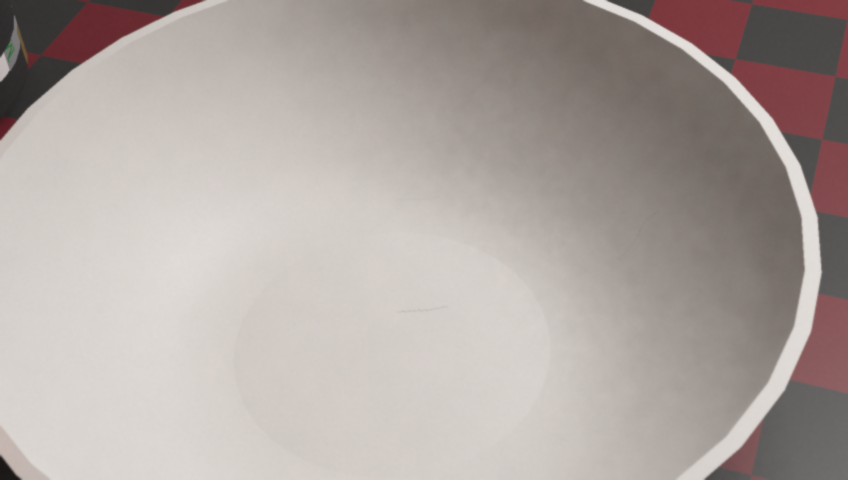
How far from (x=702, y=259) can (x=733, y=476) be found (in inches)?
1.84

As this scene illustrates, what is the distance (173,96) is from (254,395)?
7.8cm

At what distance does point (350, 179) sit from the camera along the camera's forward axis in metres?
0.325

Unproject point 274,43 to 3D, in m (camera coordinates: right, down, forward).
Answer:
(-0.037, -0.049, 0.322)

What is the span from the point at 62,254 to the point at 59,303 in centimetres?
1.3

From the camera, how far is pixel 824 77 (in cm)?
35.8

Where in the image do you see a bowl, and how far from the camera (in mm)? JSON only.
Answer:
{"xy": [397, 250], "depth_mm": 313}

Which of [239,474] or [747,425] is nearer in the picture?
[747,425]

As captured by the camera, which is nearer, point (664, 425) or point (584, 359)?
point (664, 425)

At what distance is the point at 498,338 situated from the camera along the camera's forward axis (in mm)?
292

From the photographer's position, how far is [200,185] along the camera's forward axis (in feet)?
1.030

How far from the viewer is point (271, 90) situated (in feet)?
1.060

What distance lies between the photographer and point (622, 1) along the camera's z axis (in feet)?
1.269

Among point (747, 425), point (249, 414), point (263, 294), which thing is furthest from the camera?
point (263, 294)

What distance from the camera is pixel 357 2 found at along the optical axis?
0.323 metres

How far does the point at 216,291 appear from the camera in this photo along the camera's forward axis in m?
0.304

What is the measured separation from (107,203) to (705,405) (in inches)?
5.58

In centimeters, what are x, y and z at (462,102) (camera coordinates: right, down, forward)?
(1.0, -3.4, 32.5)
